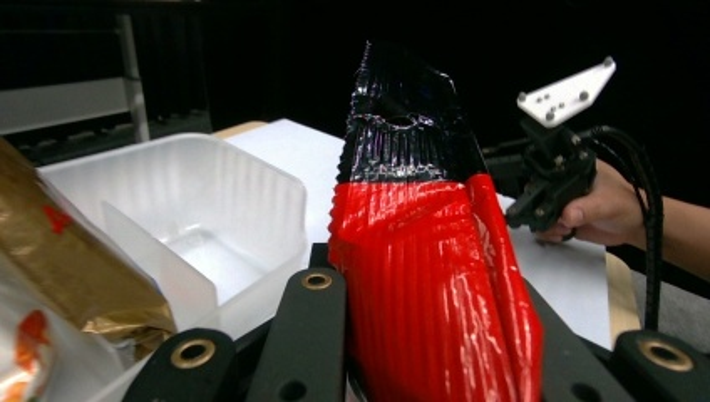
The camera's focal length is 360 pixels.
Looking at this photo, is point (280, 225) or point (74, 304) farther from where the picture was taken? point (280, 225)
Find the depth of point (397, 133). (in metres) 0.099
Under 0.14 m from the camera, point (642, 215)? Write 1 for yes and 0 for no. 0
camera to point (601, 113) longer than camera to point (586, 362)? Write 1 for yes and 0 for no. 1
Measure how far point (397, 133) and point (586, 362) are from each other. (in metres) 0.065
